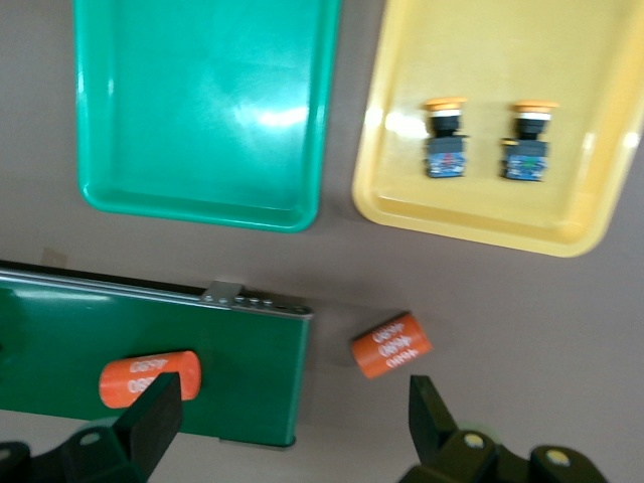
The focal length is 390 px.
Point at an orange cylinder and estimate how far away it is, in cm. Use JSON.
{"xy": [398, 341], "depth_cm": 42.6}
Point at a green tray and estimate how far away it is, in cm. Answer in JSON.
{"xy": [202, 95], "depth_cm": 40.7}
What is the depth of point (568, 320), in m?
0.452
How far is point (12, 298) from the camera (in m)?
0.385
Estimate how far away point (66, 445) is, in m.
0.103
